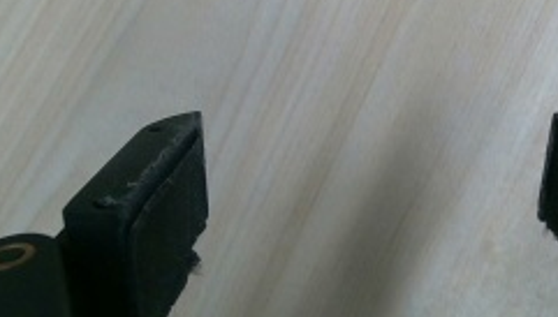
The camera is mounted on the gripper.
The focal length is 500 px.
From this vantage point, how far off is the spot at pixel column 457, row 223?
I'd estimate 14.3 cm.
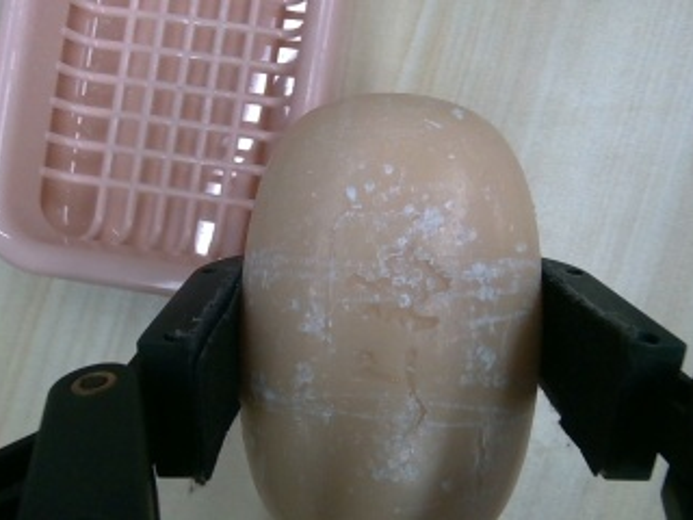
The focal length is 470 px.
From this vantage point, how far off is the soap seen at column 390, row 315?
I'd estimate 7.4 cm.
